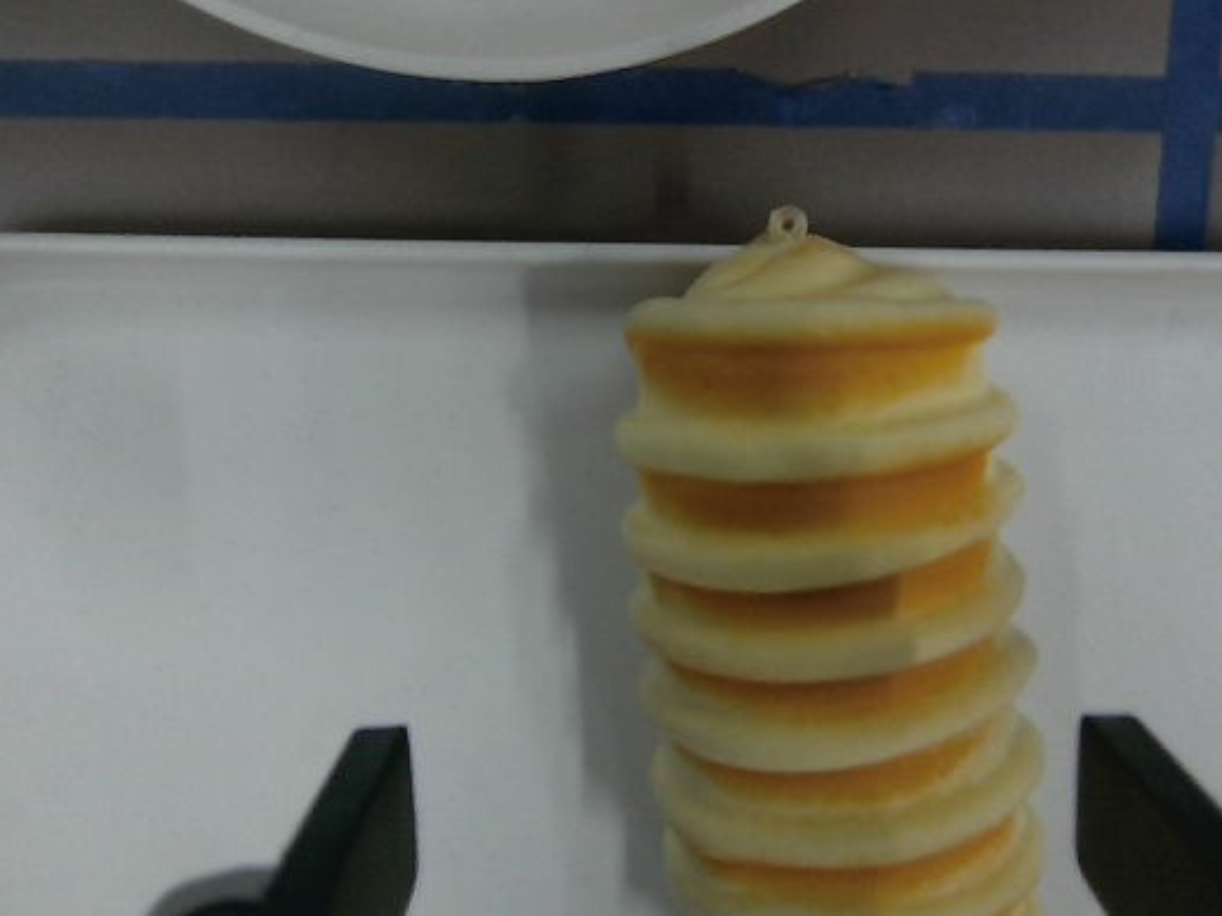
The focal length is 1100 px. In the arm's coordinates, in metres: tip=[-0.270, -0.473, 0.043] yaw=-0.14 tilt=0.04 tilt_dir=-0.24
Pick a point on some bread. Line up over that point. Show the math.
Bread: at (825, 587)
Where the gripper would land: (733, 729)
Gap right in the image ≈ 0.013 m
Gap up in the image ≈ 0.023 m
Image right, in the arm's axes = (cos(yaw), sin(yaw)) = (cos(-0.14), sin(-0.14)) = (0.990, -0.140)
Image up, in the arm's axes = (-sin(yaw), cos(yaw)) = (0.140, 0.990)
Move = gap right × image right + gap up × image up = 0.013 × (0.990, -0.140) + 0.023 × (0.140, 0.990) = (0.016, 0.021) m
Target = tip + move = (-0.270, -0.473) + (0.016, 0.021) = (-0.254, -0.452) m
Length of the move = √(0.016² + 0.021²) = 0.026 m
Already lined up (within 0.02 m)? 0.026 ≥ 0.02, so no
